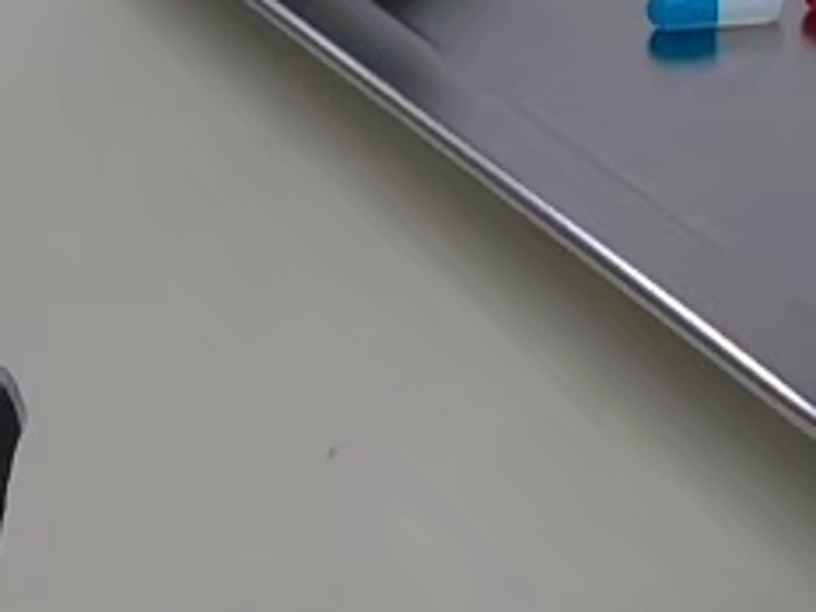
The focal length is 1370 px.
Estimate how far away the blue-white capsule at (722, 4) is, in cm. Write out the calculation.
Physical span ~ 2.2 cm
Edges: (649, 8), (781, 1)
Apparent span = sqrt((781 - 649)**2 + (8 - 1)**2) = 132 px
Depth = focal length * physical span / apparent span = 1370 * 2.2 / 132 = 22.8 cm
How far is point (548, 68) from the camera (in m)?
0.226
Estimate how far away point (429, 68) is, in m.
0.204
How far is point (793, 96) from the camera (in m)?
0.213
